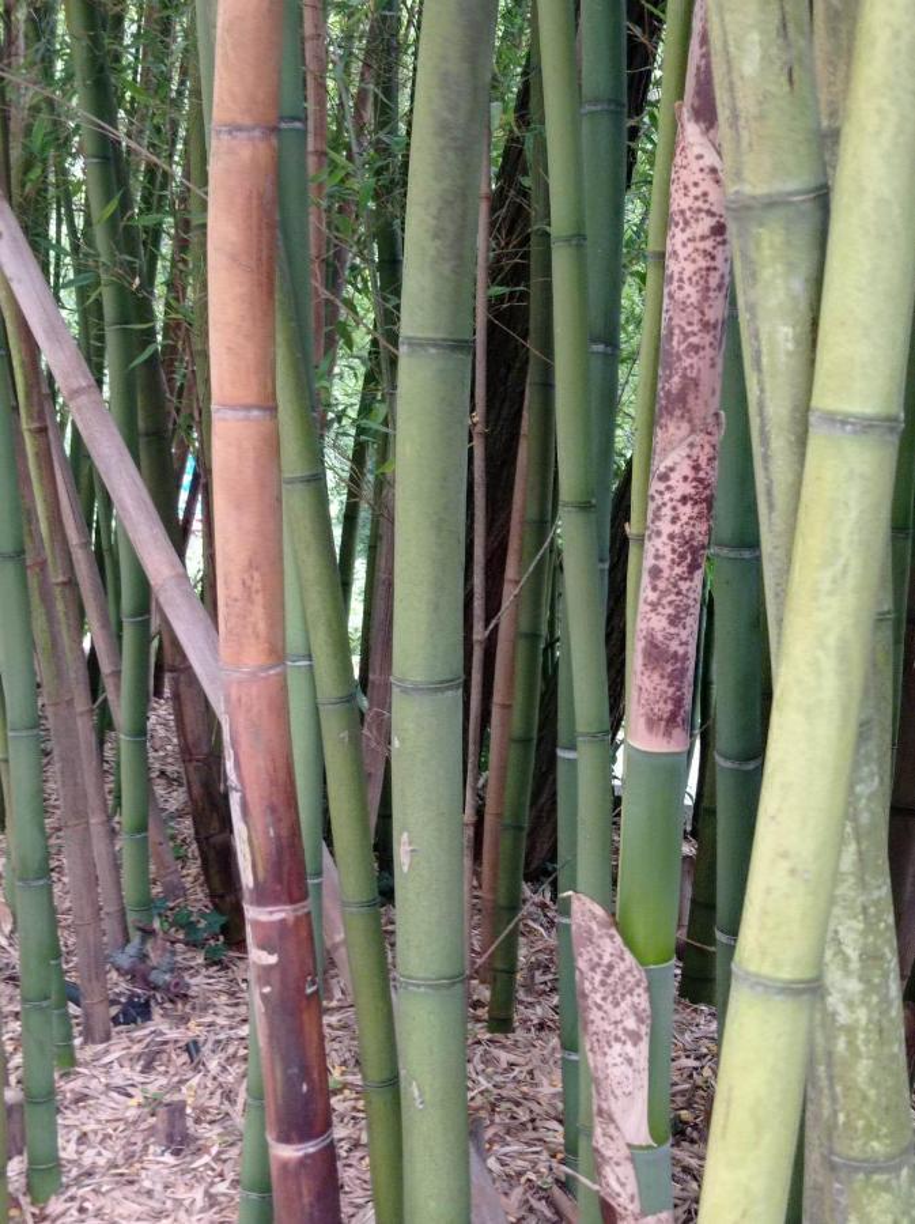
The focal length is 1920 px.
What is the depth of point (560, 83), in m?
1.91
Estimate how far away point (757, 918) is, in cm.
135.0
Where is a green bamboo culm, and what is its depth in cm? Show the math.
Location: (537, 575)
Opposite edges: (510, 1031), (537, 45)
Size in pixels = √((537 − 510)² + (1031 − 45)²) = 986 px
Physical size ≈ 170.2 cm
Distance = focal length × physical size ÷ size in pixels = 1920 × 170.2 ÷ 986 = 331.4 cm
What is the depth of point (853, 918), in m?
1.44
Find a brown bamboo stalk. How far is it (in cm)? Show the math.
Location: (477, 532)
Opposite edges: (471, 926), (484, 131)
Size in pixels = √((484 − 471)² + (926 − 131)²) = 795 px
Physical size ≈ 130.8 cm
Distance = focal length × physical size ÷ size in pixels = 1920 × 130.8 ÷ 795 = 315.9 cm
